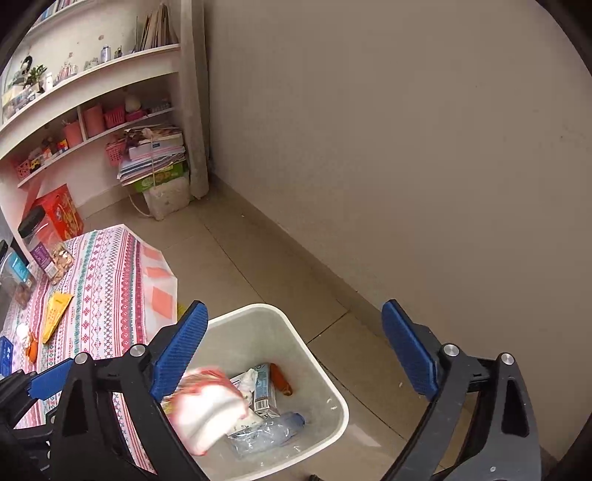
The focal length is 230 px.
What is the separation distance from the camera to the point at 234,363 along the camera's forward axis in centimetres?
38.9

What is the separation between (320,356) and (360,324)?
14.7 cm

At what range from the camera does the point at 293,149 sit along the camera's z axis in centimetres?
54.9

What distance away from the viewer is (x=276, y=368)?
44.3 centimetres

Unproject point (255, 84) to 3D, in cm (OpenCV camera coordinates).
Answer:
(-11.8, -45.9, 54.3)

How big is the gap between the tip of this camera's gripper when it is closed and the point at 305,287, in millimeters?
555

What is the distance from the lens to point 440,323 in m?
0.382

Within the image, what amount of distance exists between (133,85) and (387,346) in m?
1.502

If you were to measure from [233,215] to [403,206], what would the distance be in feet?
2.377

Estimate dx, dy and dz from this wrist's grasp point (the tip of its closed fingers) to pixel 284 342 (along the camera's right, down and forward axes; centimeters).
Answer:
(-1.9, 11.9, 20.0)

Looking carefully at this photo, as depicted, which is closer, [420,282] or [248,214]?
[420,282]

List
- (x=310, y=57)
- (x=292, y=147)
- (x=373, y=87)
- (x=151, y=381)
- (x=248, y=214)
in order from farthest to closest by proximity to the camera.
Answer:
(x=248, y=214)
(x=292, y=147)
(x=310, y=57)
(x=373, y=87)
(x=151, y=381)

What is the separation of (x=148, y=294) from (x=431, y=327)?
579mm

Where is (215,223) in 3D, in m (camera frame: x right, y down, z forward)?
(-0.332, -0.074, 0.897)

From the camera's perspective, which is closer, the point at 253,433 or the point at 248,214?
the point at 253,433

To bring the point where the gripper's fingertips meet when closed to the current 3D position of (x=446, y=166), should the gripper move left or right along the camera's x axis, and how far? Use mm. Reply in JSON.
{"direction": "right", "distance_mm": 229}

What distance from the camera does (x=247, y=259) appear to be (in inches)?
29.65

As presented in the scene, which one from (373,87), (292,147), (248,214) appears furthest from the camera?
(248,214)

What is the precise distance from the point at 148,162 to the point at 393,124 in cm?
90.6

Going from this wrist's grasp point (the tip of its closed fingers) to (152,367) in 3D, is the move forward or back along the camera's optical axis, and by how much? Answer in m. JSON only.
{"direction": "back", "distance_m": 0.071}

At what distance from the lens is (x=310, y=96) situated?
16.83 inches

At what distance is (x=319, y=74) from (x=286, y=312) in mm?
597

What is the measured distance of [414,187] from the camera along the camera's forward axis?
0.342 m

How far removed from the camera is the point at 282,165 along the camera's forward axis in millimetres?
613

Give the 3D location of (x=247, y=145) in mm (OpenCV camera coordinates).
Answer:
(-164, -325, 713)

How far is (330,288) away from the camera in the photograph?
25.48 inches

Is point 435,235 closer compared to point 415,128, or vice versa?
point 415,128
